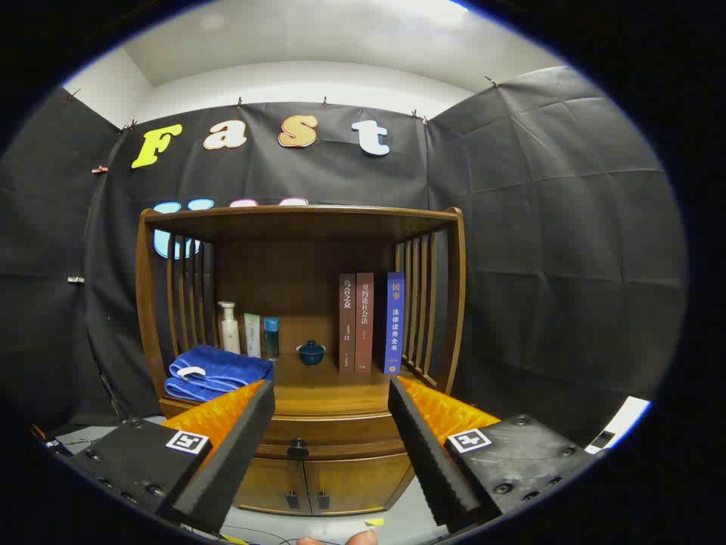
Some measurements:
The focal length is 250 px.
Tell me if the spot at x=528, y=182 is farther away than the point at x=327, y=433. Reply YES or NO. YES
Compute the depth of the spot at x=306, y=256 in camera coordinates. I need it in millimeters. 688 mm
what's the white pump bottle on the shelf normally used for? dispensing liquid like lotion or soap
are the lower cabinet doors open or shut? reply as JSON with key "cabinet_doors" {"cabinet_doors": "shut"}
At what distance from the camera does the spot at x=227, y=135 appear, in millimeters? 983 mm
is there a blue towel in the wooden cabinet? yes, there is
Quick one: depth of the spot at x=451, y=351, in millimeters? 396 mm
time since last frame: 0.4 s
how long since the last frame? 0.4 s
